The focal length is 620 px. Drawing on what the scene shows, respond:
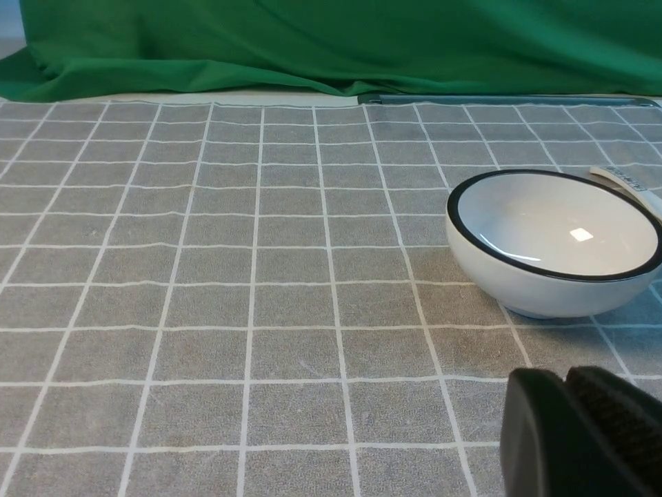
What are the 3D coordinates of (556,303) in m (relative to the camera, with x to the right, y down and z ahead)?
(0.112, 0.027, 0.312)

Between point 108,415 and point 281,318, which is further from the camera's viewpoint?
point 281,318

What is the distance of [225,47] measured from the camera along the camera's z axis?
619 mm

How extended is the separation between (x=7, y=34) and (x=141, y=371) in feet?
2.045

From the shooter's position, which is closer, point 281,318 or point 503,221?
point 281,318

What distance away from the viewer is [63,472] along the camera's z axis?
0.855 feet

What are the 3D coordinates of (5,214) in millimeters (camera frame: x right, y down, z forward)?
(-224, -24, 426)

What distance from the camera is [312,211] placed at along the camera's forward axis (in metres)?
0.445

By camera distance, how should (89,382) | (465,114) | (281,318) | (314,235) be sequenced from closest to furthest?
1. (89,382)
2. (281,318)
3. (314,235)
4. (465,114)

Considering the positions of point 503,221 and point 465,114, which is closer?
point 503,221

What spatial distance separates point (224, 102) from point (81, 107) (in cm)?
13.2

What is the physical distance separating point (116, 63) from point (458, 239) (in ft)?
1.367

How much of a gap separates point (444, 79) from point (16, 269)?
44.3cm

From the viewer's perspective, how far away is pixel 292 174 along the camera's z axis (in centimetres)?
49.0

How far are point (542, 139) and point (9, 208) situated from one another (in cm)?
43.5

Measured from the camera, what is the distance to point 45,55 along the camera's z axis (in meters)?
0.610

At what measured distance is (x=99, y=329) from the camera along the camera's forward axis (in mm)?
334

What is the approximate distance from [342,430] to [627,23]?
53.4 cm

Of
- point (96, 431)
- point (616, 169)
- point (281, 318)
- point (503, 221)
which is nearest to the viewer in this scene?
point (96, 431)

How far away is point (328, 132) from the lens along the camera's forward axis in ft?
1.831

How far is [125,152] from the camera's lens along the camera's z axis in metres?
0.510

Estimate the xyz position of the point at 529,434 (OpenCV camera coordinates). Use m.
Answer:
(0.032, 0.030, 0.101)

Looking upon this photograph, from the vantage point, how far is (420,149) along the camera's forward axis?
0.535 m
